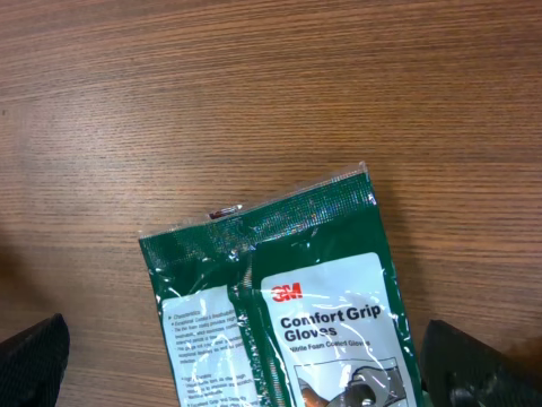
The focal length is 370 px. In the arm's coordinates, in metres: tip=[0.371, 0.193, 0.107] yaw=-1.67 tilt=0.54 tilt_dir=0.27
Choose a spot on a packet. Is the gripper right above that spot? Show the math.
Packet: at (285, 323)
Spot straight below the gripper: (284, 284)
Gap right in the image ≈ 0.000 m
Gap up in the image ≈ -0.020 m
Image right, in the arm's axes = (cos(yaw), sin(yaw)) = (cos(-1.67), sin(-1.67)) = (-0.099, -0.995)
Image up, in the arm's axes = (-sin(yaw), cos(yaw)) = (0.995, -0.099)
Move = gap right × image right + gap up × image up = 0.000 × (-0.099, -0.995) + (-0.020) × (0.995, -0.099) = (-0.020, 0.002) m
Goal = tip + move = (0.371, 0.193) + (-0.020, 0.002) = (0.351, 0.195) m
Distance to move = √((-0.020)² + 0.002²) = 0.02010 m
Lined up (within 0.02 m)? 0.02010 ≥ 0.02, so no
